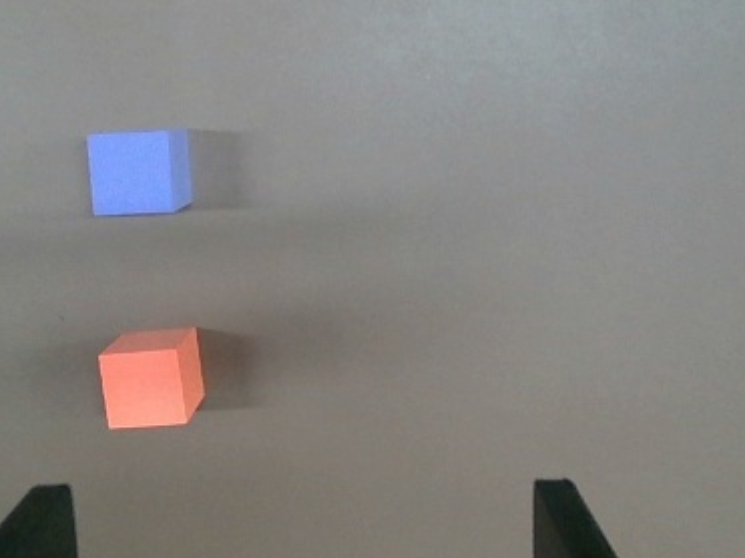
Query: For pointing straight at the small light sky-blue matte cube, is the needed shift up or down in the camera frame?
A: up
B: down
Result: A
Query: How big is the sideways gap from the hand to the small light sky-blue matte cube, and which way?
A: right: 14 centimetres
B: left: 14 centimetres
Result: B
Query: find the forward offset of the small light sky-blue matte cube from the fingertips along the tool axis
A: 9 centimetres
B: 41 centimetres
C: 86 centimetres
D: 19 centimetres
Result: B
